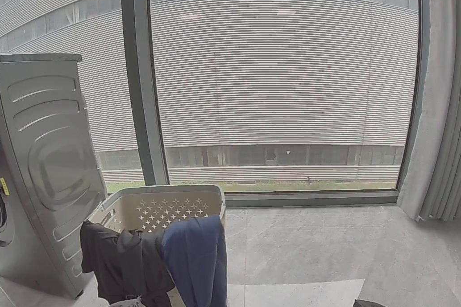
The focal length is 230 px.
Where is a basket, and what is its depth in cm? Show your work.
Location: (149, 208)
Edges: (93, 212), (225, 204)
Size in the image = sqrt((225 - 93)^2 + (212 - 204)^2) = 132 px
Real size ≈ 41.1 cm
Distance = focal length * real size / size in the image = 230 * 41.1 / 132 = 71.6 cm
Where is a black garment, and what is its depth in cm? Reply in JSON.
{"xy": [125, 261], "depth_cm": 50.4}
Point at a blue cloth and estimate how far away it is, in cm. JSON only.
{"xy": [193, 244], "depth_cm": 50.3}
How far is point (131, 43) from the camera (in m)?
0.879
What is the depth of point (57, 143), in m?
0.634
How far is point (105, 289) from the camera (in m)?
0.545
